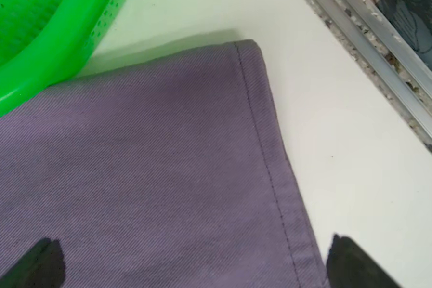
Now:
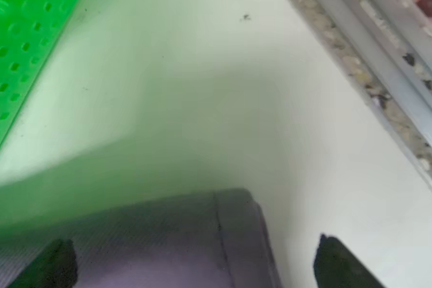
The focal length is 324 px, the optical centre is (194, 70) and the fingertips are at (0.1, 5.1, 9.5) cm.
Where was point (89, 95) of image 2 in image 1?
[155, 8]
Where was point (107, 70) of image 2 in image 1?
out of view
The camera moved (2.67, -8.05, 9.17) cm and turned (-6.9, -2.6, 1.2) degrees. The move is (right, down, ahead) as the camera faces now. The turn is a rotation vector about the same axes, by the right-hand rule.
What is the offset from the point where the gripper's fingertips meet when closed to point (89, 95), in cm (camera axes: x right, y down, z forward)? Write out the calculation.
Same point in image 1: (155, 8)
Lens distortion: small
Without the rotation = (155, 8) rotated by (6.9, 2.6, -1.2) degrees = (167, -33)
Parallax in y = -33 - 95 = -128 px
Pixels from centre = -33 - 70 = -103 px
Depth = (focal length × move down - pixels from centre × move ahead) / parallax = (324 × (-8.05) - (-103) × 9.17) / (-128) = (-2608.2 - (-944.51)) / (-128) = -1663.69 / (-128) = 13.0 cm
Right of the camera = (x - centre x) × depth / focal length = (89 - 194) × 13.0 / 324 = -4.2 cm
Down from the camera = (y - centre y) × depth / focal length = (95 - 70) × 13.0 / 324 = 1.0 cm
From the fingertips = (right, down, depth) - fingertips = (-4.2, 1.0, 13.0) - (0.1, 5.1, 9.5) = (-4.3, -4.1, 3.5) cm
Between the fingers? no
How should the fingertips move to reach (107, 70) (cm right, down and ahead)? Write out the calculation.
Same point in image 1: out of view, so can't triangulate
Depth by eye ≈ 14.1 cm
Right of the camera = (x - centre x) × depth / focal length = (107 - 194) × 14.1 / 324 = -3.8 cm
Down from the camera = (y - centre y) × depth / focal length = (70 - 70) × 14.1 / 324 = 0.0 cm
From the fingertips = (right, down, depth) - fingertips = (-3.8, 0.0, 14.1) - (0.1, 5.1, 9.5) = (-3.9, -5.1, 4.6) cm
Between the fingers? no
